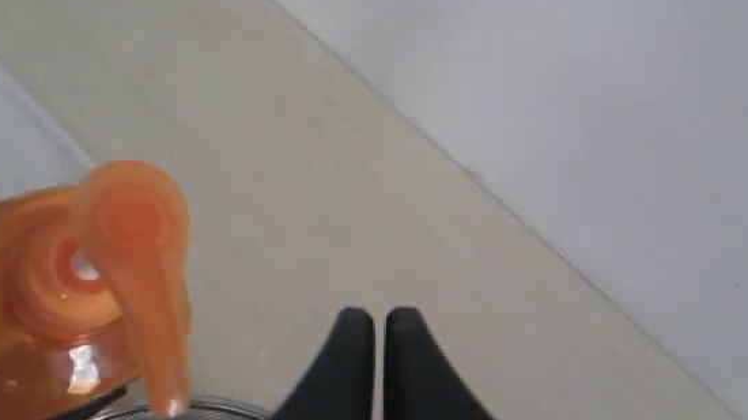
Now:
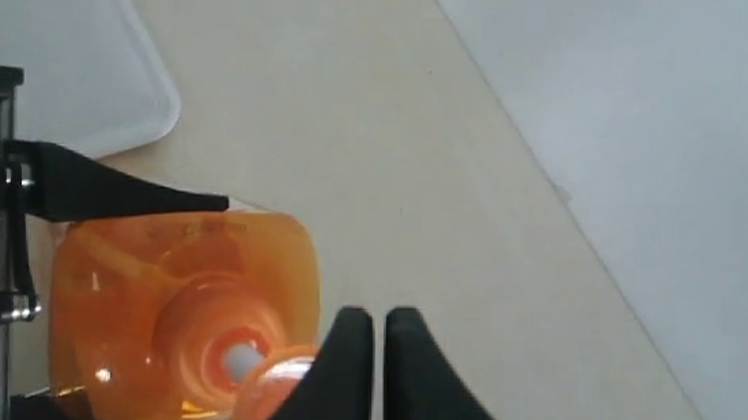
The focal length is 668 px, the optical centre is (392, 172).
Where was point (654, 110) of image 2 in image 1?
[528, 76]
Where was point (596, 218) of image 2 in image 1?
[510, 189]
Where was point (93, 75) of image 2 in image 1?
[12, 166]
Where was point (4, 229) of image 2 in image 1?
moved
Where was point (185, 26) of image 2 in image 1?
[91, 106]
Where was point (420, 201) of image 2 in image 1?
[352, 211]
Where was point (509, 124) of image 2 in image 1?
[413, 130]
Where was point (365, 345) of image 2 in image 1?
on the gripper
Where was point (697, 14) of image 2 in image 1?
out of view
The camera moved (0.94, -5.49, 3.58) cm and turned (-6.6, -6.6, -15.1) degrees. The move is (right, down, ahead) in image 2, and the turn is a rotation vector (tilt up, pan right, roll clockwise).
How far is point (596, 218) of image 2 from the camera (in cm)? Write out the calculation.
In image 1: (510, 189)
Lens distortion: small
Without the rotation = (510, 189) rotated by (6.6, 6.6, 15.1) degrees = (592, 154)
Shift in y = 154 - 218 = -64 px
Pixels from centre = 154 - 172 = -18 px
Depth = (focal length × move down - pixels from centre × move ahead) / shift = (668 × (-5.49) - (-18) × 3.58) / (-64) = (-3667.32 - (-64.44)) / (-64) = -3602.88 / (-64) = 56.3 cm
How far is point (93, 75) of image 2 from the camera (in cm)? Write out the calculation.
In image 1: (12, 166)
Lens distortion: small
Without the rotation = (12, 166) rotated by (6.6, 6.6, 15.1) degrees = (126, 6)
Shift in y = 6 - 75 = -69 px
Pixels from centre = 6 - 172 = -166 px
Depth = (focal length × move down - pixels from centre × move ahead) / shift = (668 × (-5.49) - (-166) × 3.58) / (-69) = (-3667.32 - (-594.28)) / (-69) = -3073.04 / (-69) = 44.5 cm
